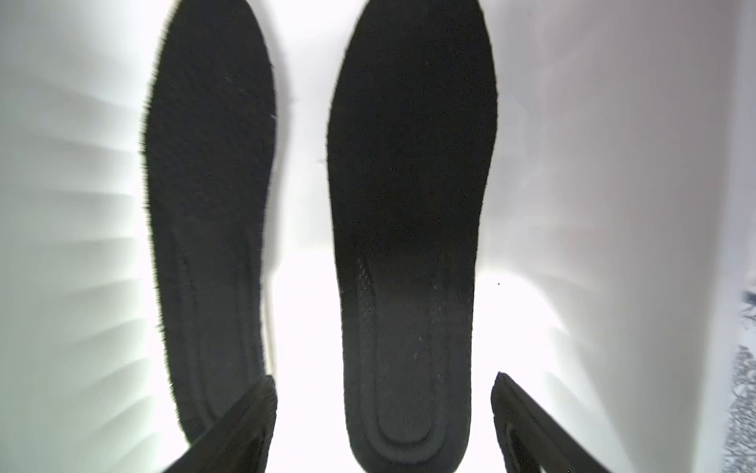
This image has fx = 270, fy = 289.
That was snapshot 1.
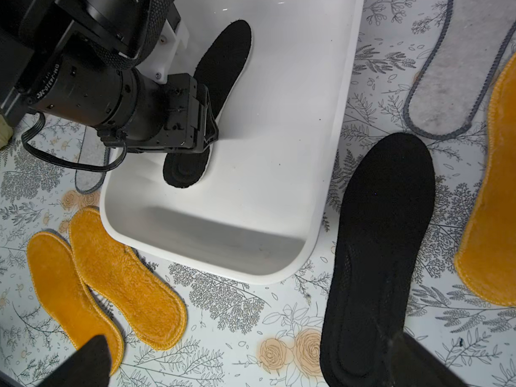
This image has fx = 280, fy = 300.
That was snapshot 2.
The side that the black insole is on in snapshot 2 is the right.
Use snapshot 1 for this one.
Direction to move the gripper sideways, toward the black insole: left.
